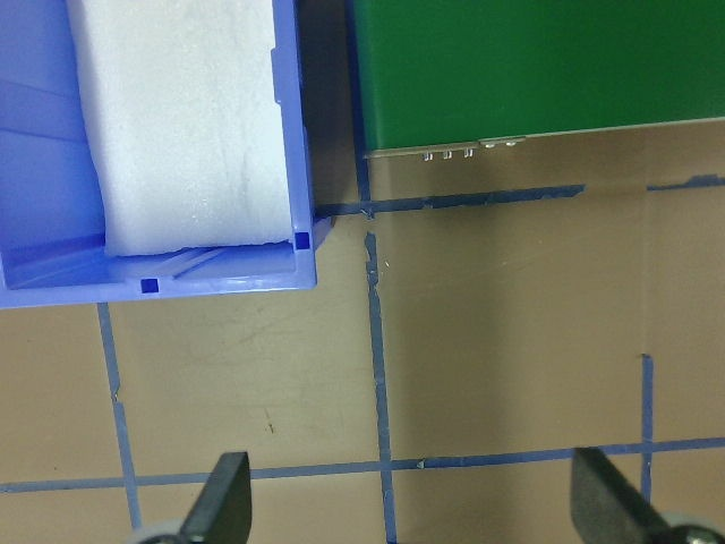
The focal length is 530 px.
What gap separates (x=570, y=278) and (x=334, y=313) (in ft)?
0.684

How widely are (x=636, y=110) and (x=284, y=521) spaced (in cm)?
46.0

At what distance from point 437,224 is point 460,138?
100 mm

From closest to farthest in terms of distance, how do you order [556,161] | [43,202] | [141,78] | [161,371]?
[43,202], [141,78], [556,161], [161,371]

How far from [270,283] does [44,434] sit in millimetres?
329

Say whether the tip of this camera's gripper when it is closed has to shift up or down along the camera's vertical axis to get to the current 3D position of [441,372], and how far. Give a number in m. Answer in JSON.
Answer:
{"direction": "down", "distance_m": 0.031}

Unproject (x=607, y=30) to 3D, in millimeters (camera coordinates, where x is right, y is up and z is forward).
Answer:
(163, 165, 354)

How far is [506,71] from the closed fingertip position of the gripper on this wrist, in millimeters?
290

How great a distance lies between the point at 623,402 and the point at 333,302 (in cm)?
27.9

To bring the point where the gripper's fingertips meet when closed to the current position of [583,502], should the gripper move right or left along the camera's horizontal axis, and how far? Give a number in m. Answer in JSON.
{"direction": "right", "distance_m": 0.044}

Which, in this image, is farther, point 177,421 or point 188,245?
point 177,421

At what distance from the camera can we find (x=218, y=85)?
1.321 feet

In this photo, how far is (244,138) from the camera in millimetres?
409

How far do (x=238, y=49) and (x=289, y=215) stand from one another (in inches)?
5.15

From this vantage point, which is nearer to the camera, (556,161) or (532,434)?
(556,161)

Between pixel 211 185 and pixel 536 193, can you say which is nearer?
pixel 211 185

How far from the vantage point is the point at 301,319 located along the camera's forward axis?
468mm

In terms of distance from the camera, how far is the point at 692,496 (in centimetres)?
49.3

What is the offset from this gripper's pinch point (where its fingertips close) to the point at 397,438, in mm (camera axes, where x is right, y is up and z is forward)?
(17, -94, 326)

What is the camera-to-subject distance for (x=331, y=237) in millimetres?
454

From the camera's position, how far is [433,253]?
45.6cm

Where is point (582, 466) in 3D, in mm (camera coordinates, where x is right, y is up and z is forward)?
(56, -50, 136)

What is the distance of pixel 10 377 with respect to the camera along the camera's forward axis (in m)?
0.481

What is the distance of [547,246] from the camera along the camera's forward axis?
1.487ft

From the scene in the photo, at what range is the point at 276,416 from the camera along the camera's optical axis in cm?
48.4

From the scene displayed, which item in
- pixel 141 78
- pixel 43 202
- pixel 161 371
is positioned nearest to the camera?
pixel 43 202

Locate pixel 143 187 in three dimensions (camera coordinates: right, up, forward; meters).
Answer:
(-0.176, 0.068, 0.416)
